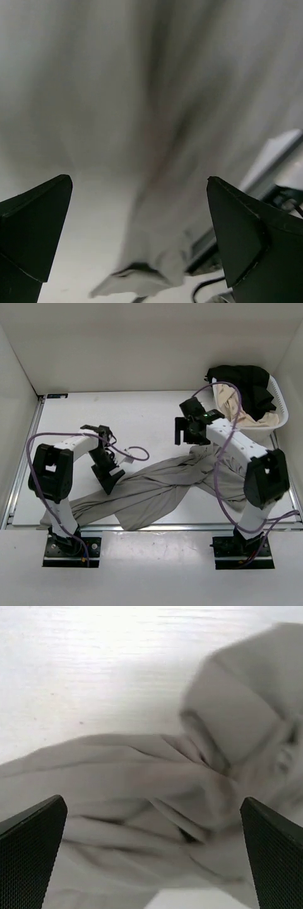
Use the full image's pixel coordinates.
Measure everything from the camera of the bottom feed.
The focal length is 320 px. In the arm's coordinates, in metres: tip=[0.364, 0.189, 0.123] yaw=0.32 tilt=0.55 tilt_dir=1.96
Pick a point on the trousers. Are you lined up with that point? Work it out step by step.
Trousers: pixel (232, 753)
Going straight down, the gripper lands at: (165, 741)
Offset right in the picture ≈ 0.052 m
Offset up in the picture ≈ -0.008 m
Picture right, in the arm's axes = (cos(yaw), sin(yaw)) = (cos(0.32), sin(0.32)) = (0.949, 0.315)
Picture up, in the arm's axes = (-sin(yaw), cos(yaw)) = (-0.315, 0.949)
Move = offset right × picture right + offset up × picture up = 0.052 × (0.949, 0.315) + (-0.008) × (-0.315, 0.949) = (0.052, 0.009) m
Goal = tip + move = (0.364, 0.189) + (0.052, 0.009) = (0.416, 0.198) m
Distance to move = √(0.052² + 0.009²) = 0.053 m
Lined up (within 0.02 m)? 0.053 ≥ 0.02, so no
